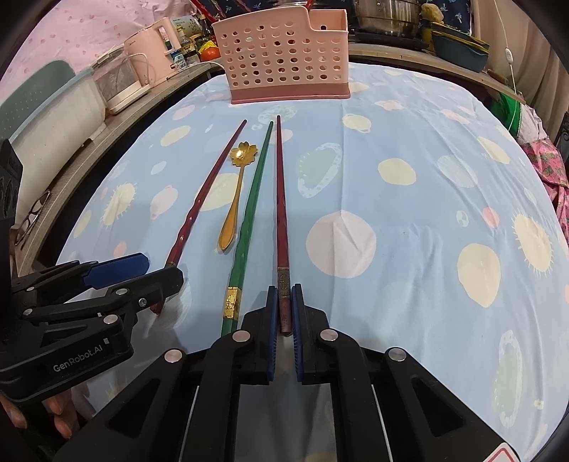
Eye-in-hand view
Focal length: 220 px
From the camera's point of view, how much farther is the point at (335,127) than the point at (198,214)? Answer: about 1.4 inches
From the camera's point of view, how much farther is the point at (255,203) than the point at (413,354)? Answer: about 2.9 inches
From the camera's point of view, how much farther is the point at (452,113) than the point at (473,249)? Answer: about 4.0 inches
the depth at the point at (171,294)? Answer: about 4.9 inches
